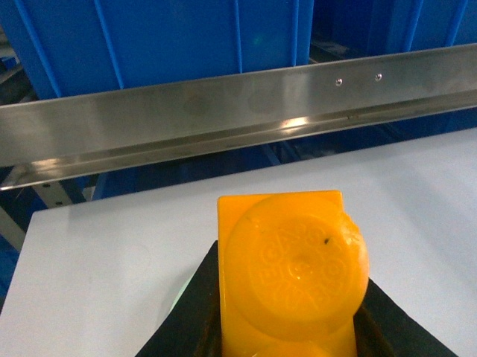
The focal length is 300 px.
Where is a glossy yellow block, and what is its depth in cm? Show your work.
Location: (291, 271)
Endpoints: (219, 273), (368, 273)
Span in pixels = 368 - 219 = 149 px
Actual span ≈ 3.2 cm
Depth = focal length · actual span / span in pixels = 300 · 3.2 / 149 = 6.4 cm
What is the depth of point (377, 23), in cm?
37.3
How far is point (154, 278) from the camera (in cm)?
36.1
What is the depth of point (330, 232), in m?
0.064
